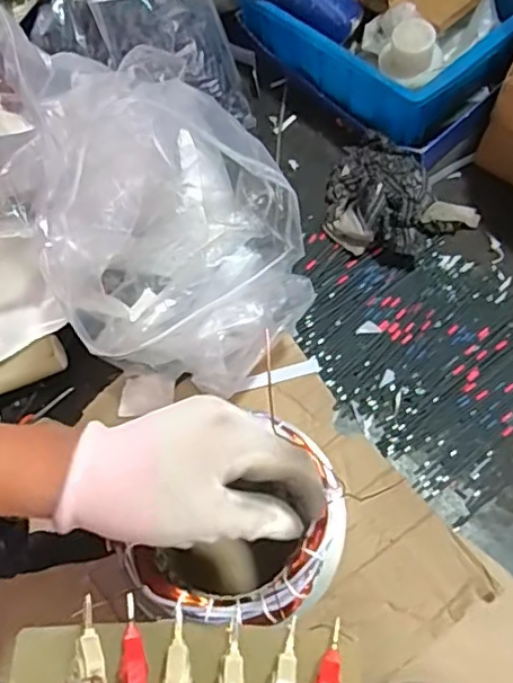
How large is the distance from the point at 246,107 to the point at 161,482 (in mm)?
557

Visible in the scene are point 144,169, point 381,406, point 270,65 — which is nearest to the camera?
point 144,169

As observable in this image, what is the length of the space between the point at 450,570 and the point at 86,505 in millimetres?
345

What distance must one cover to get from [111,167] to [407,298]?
1.104ft

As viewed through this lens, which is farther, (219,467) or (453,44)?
(453,44)

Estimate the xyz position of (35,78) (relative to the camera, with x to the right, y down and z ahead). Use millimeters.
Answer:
(-192, -230, 556)

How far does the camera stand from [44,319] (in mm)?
643

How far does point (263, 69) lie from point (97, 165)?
40.4 centimetres

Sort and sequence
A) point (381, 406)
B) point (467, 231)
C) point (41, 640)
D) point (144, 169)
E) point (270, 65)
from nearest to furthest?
point (41, 640) < point (144, 169) < point (381, 406) < point (467, 231) < point (270, 65)

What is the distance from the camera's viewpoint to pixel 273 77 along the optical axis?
788 millimetres

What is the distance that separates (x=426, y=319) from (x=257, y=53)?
39.7 centimetres

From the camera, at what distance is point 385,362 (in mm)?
636

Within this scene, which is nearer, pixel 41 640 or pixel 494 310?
pixel 41 640

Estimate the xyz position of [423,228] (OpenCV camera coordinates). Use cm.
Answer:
(18.0, -12.3, 68.9)

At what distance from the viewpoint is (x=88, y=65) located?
603mm

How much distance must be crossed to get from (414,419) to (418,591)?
0.152 m

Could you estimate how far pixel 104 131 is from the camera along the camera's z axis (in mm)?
443

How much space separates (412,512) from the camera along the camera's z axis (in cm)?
57.2

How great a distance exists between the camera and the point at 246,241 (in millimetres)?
576

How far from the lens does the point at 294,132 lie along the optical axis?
0.770 meters

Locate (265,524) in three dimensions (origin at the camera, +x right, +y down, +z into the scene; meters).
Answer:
(0.005, 0.101, 0.357)

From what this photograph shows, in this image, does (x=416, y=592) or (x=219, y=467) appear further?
(x=416, y=592)

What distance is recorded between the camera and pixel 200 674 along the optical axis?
1.100ft
